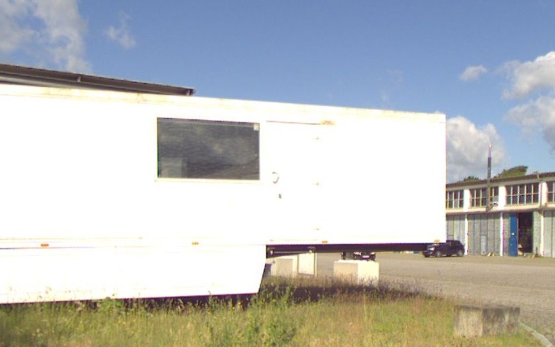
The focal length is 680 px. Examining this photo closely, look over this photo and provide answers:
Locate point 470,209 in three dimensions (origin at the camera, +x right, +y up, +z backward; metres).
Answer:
(19.56, -3.64, -69.98)

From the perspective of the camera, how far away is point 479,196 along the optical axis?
69325 mm

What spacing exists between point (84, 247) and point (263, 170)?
3350 mm

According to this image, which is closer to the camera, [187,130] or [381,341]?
[381,341]

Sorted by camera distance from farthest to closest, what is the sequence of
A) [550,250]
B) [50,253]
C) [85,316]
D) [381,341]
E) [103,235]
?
[550,250] → [103,235] → [50,253] → [85,316] → [381,341]

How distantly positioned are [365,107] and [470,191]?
6064 cm

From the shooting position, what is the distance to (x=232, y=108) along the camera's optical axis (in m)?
11.9

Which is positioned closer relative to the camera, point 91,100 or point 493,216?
point 91,100

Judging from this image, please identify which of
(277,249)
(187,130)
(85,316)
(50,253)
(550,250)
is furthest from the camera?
(550,250)

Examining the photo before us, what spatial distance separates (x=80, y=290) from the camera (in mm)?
10578

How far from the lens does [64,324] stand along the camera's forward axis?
29.4 feet

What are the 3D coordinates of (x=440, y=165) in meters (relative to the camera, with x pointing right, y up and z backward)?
(3.19, 0.13, -13.52)

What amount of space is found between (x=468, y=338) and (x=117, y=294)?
5.48 meters

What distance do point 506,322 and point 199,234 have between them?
16.6 ft

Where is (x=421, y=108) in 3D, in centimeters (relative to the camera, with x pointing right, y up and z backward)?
(274, 117, -1326)

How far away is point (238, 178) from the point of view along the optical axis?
47.3ft

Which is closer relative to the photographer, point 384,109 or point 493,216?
point 384,109

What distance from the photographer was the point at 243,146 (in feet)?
47.7

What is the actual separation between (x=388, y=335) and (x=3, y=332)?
5.16m

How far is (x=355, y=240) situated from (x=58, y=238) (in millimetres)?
5350

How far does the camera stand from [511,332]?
29.8 ft

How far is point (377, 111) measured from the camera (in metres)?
13.0

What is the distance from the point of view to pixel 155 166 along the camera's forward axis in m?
13.4
